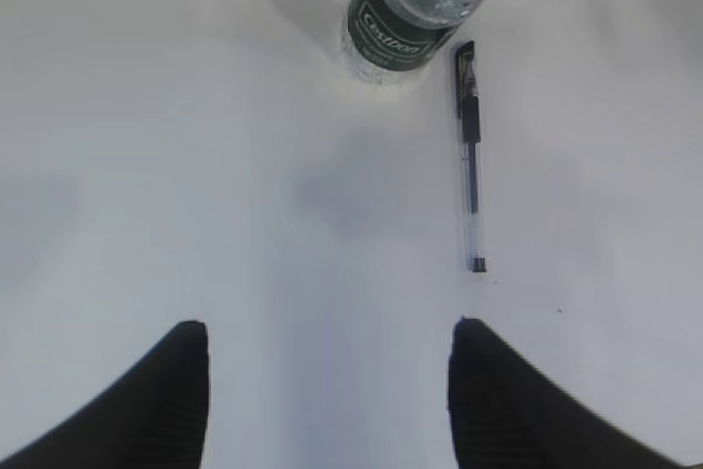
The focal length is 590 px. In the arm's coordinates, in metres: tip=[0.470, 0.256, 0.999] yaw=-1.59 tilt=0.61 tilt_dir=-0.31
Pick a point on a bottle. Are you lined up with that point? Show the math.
Bottle: pixel (415, 0)
Spot straight below the gripper: (244, 343)
Gap right in the picture ≈ 0.069 m
Gap up in the picture ≈ 0.164 m
Picture right, in the arm's axes = (cos(yaw), sin(yaw)) = (cos(-1.59), sin(-1.59)) = (-0.019, -1.000)
Picture up, in the arm's axes = (-sin(yaw), cos(yaw)) = (1.000, -0.019)
Move = gap right × picture right + gap up × picture up = 0.069 × (-0.019, -1.000) + 0.164 × (1.000, -0.019) = (0.163, -0.072) m
Goal = tip + move = (0.470, 0.256) + (0.163, -0.072) = (0.633, 0.184) m
Length of the move = √(0.163² + (-0.072)²) = 0.178 m
Lined up (within 0.02 m)? 0.178 ≥ 0.02, so no
